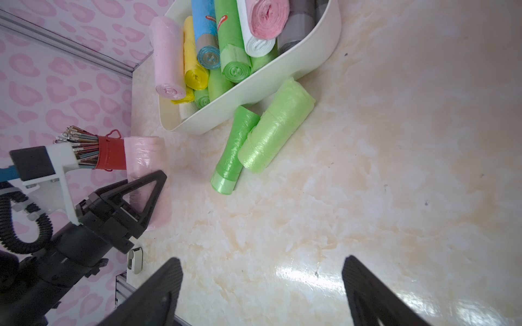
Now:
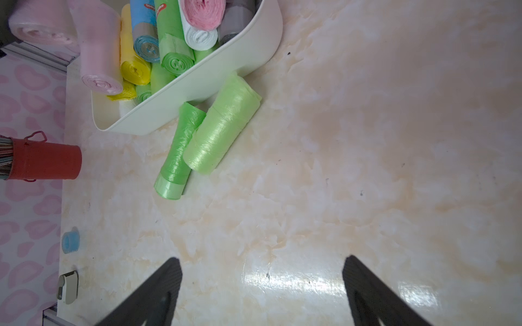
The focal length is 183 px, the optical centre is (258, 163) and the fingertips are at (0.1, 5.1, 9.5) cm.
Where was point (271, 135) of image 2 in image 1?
[324, 137]
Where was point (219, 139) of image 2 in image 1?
[272, 141]
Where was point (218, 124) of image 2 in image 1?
[273, 127]
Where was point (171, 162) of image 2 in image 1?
[226, 160]
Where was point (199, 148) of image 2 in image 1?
[253, 149]
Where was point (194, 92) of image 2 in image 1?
[250, 97]
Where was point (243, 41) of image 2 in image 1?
[303, 48]
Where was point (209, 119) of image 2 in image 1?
[264, 122]
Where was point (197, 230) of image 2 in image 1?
[247, 223]
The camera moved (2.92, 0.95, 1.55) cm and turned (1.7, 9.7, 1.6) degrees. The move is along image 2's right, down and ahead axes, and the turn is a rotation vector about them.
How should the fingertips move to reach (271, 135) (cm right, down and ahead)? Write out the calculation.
In image 1: (324, 137)
Lens distortion: small
Without the rotation = (324, 137) rotated by (-1.7, -9.7, -1.6) degrees = (290, 142)
Shift in x = 290 - 271 = 19 px
Pixels from centre = 290 - 258 = 32 px
Depth = (focal length * move right - pixels from centre * move ahead) / shift = (183 * 2.92 - 32 * 1.55) / 19 = (534.36 - 49.6) / 19 = 484.76 / 19 = 25.5 cm
Right of the camera: about 1.8 cm
Down from the camera: about -3.7 cm
Offset = (right, down, depth) - fingertips = (1.8, -3.7, 25.5) - (0.1, 5.1, 9.5) = (1.7, -8.8, 16.0) cm
Is that point where the fingertips would close? no
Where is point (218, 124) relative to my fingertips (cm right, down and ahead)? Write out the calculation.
In image 1: (273, 127)
Lens distortion: small
Without the rotation = (273, 127) rotated by (-1.7, -9.7, -1.6) degrees = (241, 133)
Shift in x = 241 - 218 = 23 px
Pixels from centre = 241 - 258 = -17 px
Depth = (focal length * move right - pixels from centre * move ahead) / shift = (183 * 2.92 - (-17) * 1.55) / 23 = (534.36 - (-26.35)) / 23 = 560.71 / 23 = 24.4 cm
Right of the camera: about -5.2 cm
Down from the camera: about -4.9 cm
Offset = (right, down, depth) - fingertips = (-5.2, -4.9, 24.4) - (0.1, 5.1, 9.5) = (-5.3, -10.0, 14.9) cm
Is that point where the fingertips would close? no
